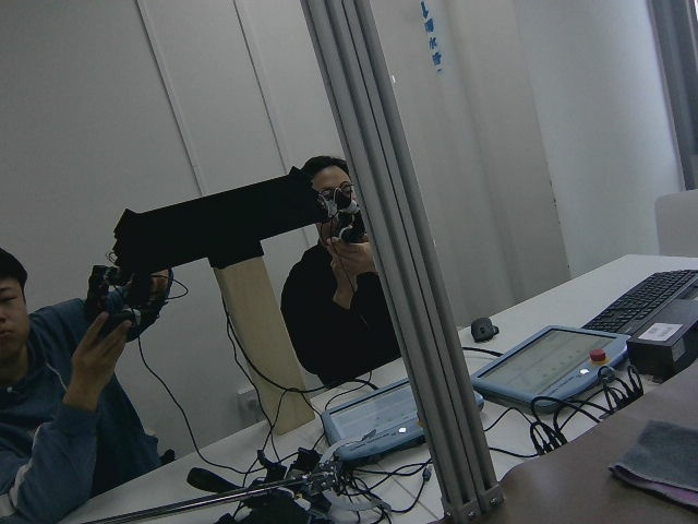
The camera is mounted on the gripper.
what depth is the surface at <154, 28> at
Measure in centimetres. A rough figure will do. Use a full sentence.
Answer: Along the camera's viewing axis, the surface at <154, 28> is 218 cm out.
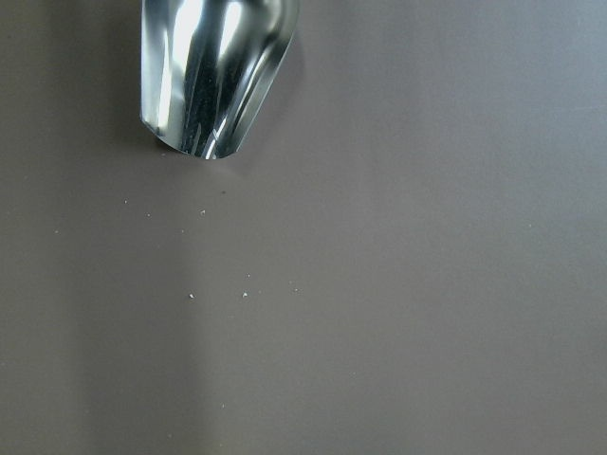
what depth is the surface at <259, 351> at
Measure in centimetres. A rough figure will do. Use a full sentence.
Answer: Along the camera's viewing axis, the surface at <259, 351> is 33 cm out.
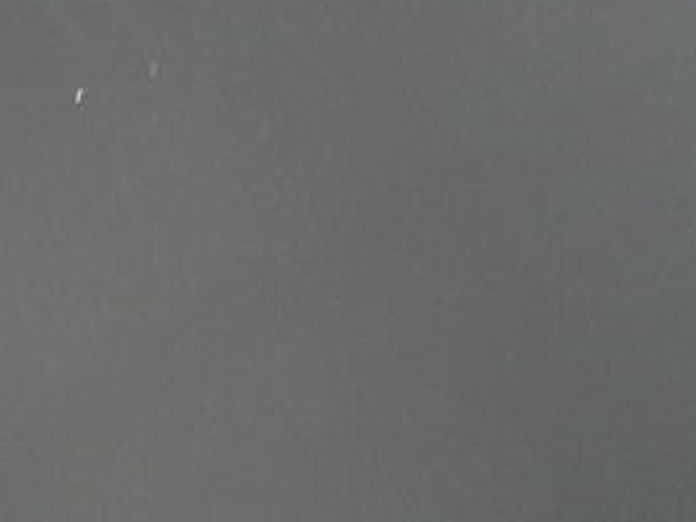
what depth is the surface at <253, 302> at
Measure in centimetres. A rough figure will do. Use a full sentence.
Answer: Along the camera's viewing axis, the surface at <253, 302> is 45 cm out.
